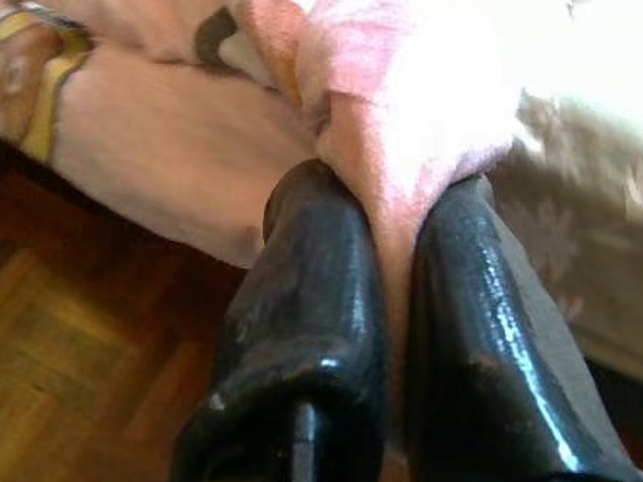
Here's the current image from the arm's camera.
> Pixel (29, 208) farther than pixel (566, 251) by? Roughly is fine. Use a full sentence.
The additional distance from the camera to pixel (29, 208), beyond pixel (566, 251), is 14 inches.
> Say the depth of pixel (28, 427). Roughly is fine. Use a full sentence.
Relative to the camera, pixel (28, 427) sits at a depth of 28 inches.
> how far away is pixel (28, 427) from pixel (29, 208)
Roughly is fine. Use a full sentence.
The distance separating pixel (29, 208) and pixel (28, 427) is roughly 12 inches.
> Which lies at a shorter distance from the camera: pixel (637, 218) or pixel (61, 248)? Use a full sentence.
Of pixel (637, 218) and pixel (61, 248), the camera is closer to pixel (637, 218).
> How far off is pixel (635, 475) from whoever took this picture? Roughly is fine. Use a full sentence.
The range from the camera to pixel (635, 475) is 3 inches.
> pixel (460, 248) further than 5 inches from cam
no
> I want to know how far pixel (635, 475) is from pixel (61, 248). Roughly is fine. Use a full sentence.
Measured point to point, pixel (635, 475) and pixel (61, 248) are 33 inches apart.
